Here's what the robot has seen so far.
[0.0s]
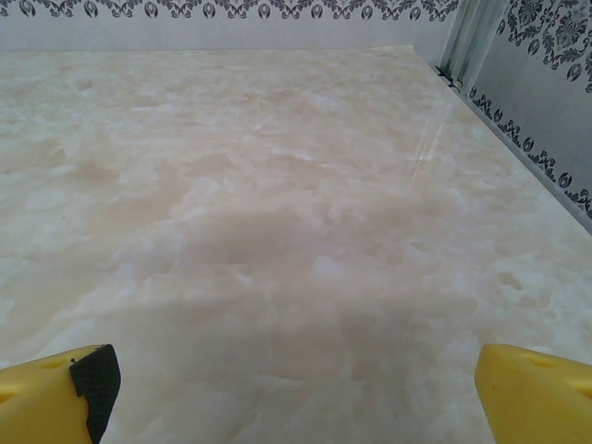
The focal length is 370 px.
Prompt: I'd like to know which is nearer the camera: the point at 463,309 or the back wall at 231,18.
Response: point at 463,309

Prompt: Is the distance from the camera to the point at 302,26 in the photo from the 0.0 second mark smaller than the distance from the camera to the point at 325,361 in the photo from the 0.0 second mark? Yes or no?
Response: no

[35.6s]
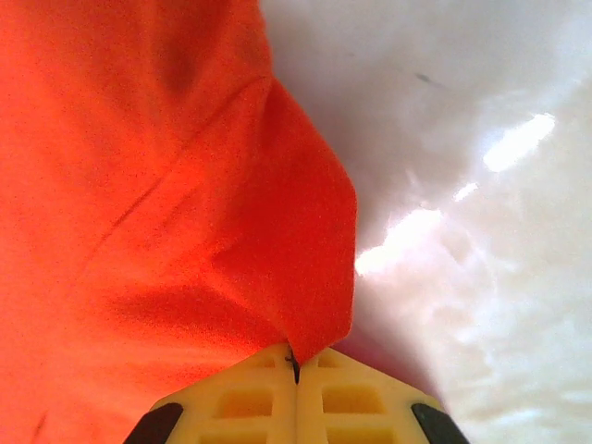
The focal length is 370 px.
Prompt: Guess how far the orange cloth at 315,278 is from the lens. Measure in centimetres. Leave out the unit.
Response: 9.6

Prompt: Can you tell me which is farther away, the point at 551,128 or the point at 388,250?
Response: point at 388,250

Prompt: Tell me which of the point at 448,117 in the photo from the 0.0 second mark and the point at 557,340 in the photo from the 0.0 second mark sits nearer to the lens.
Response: point at 557,340 in the photo from the 0.0 second mark

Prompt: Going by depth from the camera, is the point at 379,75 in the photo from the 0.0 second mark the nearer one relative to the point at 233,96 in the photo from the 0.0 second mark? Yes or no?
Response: no

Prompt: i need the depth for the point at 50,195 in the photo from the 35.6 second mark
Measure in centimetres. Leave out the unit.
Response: 11.2

